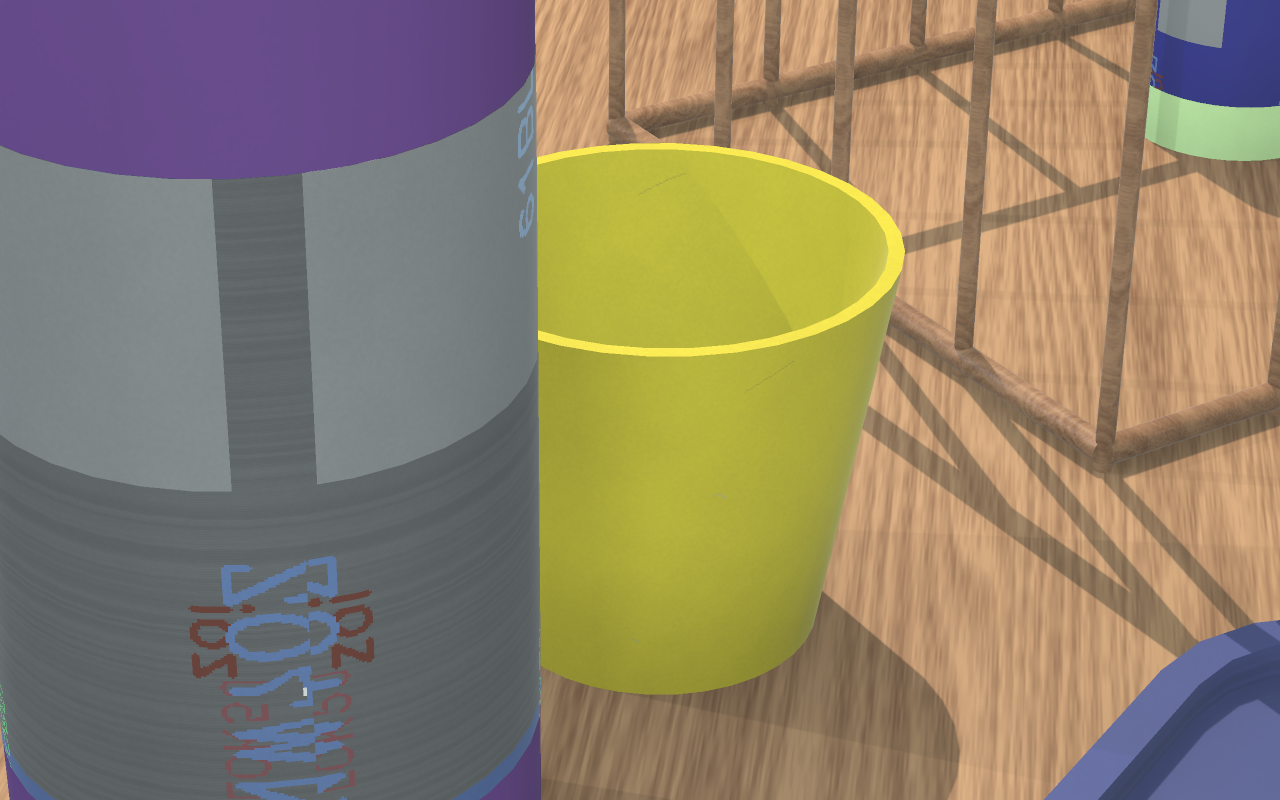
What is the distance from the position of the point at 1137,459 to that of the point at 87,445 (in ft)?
0.949

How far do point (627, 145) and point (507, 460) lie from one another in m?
0.156

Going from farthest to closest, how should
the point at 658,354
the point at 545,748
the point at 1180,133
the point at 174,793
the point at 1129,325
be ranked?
1. the point at 1180,133
2. the point at 1129,325
3. the point at 545,748
4. the point at 658,354
5. the point at 174,793

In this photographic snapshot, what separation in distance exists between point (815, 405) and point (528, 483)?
90 millimetres

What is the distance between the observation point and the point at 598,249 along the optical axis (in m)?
0.607

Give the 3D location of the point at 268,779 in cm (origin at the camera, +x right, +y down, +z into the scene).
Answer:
(-5.6, 5.7, 45.8)

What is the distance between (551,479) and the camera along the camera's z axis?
0.552 metres

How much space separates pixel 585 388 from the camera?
21.04 inches

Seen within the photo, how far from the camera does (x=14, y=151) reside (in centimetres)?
41.8

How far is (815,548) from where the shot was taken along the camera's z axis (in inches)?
22.63

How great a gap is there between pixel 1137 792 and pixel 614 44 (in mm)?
303

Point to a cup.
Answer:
[699, 439]

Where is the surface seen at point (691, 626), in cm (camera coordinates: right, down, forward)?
(1.0, 4.2, 56.7)

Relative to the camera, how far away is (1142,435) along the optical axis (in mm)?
653

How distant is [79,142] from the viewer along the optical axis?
411 millimetres

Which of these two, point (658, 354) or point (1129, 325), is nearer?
point (658, 354)

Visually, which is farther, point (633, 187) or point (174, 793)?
point (633, 187)

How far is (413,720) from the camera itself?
46.3 cm
